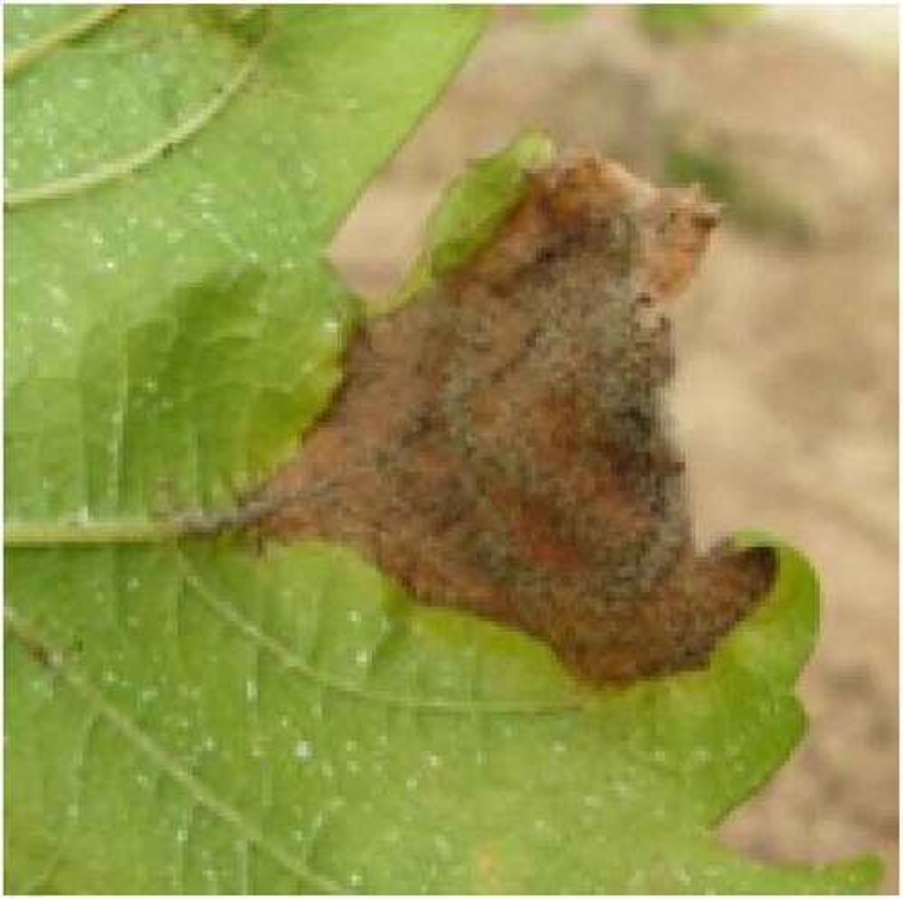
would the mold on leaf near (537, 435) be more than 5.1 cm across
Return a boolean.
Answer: False
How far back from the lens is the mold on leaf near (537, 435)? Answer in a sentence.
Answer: Seen from the camera, the mold on leaf near (537, 435) lies at a depth of 18.7 cm.
